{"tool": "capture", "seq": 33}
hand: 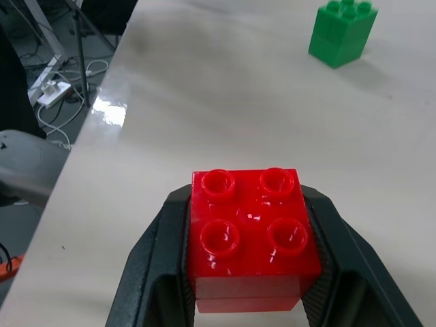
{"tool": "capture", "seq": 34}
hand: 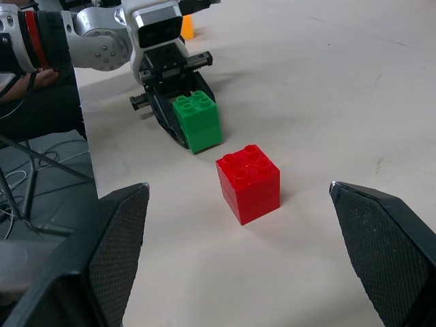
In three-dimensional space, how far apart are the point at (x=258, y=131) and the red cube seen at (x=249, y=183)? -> around 10.2 cm
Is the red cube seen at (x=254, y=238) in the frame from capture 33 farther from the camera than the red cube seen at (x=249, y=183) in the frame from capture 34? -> no
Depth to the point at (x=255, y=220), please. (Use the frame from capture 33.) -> around 6.9 cm
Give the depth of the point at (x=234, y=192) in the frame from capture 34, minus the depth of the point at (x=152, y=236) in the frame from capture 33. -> 9.0 cm
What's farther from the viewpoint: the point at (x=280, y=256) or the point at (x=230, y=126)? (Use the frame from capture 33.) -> the point at (x=230, y=126)
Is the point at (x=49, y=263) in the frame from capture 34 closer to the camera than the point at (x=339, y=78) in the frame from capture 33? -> yes
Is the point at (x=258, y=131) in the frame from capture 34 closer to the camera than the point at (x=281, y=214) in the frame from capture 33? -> no
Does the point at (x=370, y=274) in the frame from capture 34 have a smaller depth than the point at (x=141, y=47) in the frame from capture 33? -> yes
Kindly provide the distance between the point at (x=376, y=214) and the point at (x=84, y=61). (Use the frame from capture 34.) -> around 31.8 cm
